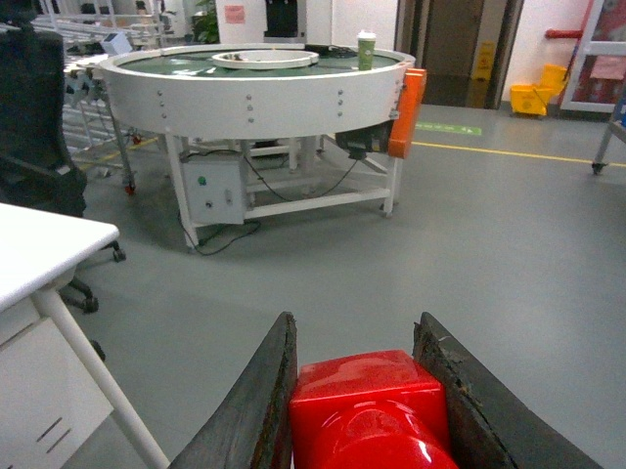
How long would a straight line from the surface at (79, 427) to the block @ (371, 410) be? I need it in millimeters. My estimate is 931 mm.
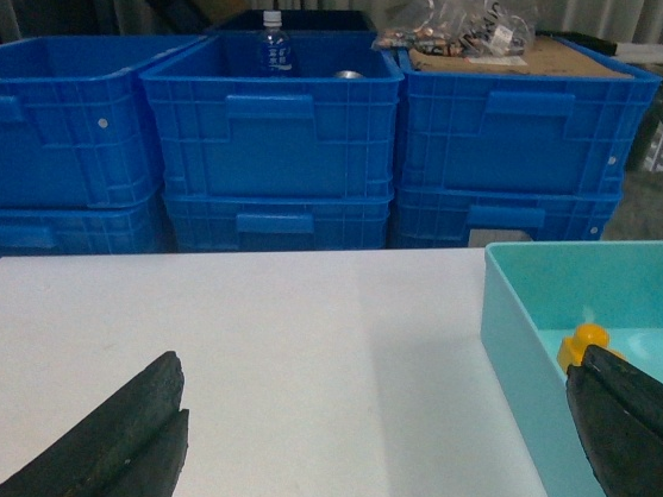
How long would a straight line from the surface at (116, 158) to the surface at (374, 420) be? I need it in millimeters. My estimate is 428 mm.
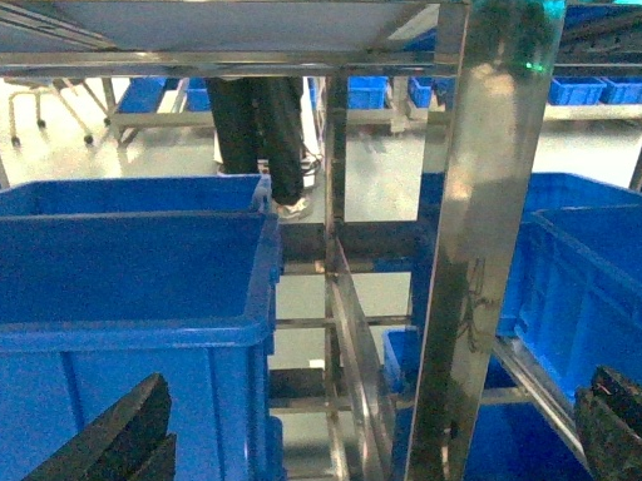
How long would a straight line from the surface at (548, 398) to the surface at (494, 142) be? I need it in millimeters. My estimate is 477 mm.
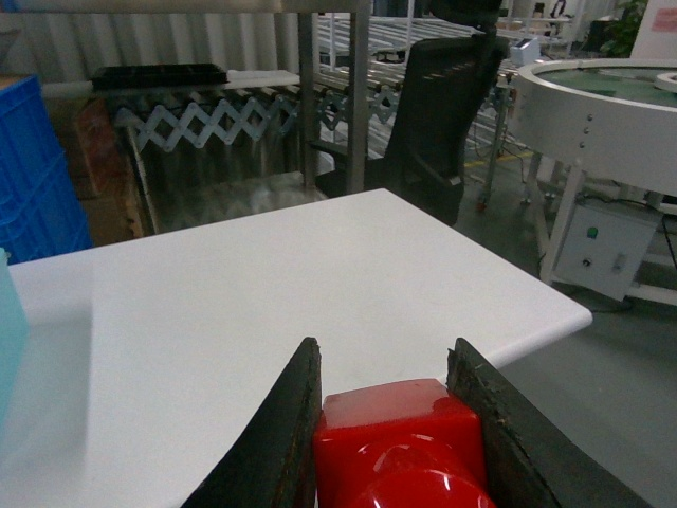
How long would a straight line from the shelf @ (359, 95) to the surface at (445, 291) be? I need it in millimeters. My estimate is 646 mm.
